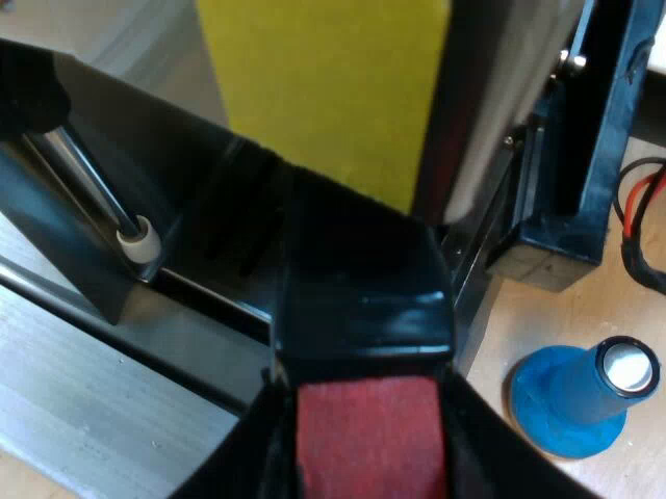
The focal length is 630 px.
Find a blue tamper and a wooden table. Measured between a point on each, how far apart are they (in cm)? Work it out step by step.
Blue tamper: at (578, 400), depth ≈ 25.4 cm
Wooden table: at (500, 343), depth ≈ 30.8 cm
Offset in the image plane ≈ 2.4 cm
Depth offset = 30.8 - 25.4 = 5.4 cm
Total distance = √(offset in the image plane² + depth offset²) = √(2.4² + 5.4²) = 5.9 cm
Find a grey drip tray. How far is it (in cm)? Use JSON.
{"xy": [94, 385], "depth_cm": 24.3}
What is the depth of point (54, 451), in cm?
23.3
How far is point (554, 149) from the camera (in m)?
0.159
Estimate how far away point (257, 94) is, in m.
0.069
